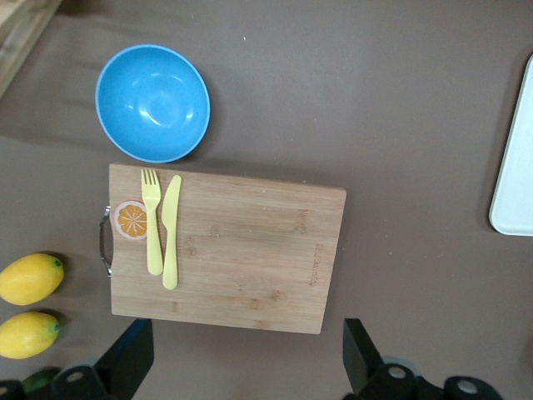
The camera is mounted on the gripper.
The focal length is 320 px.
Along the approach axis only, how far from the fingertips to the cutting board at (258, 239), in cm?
That'd be 30.2 centimetres.
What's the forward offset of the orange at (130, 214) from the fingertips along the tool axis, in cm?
About 28.8 centimetres along the axis.
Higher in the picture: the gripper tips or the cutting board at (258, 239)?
In the picture, the cutting board at (258, 239) appears higher than the gripper tips.
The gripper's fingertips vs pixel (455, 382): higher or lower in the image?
In the image, the gripper's fingertips appear higher than pixel (455, 382).
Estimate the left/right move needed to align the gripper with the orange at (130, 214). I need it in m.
0.184 metres to the left or so.
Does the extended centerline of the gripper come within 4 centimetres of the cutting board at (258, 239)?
Yes.
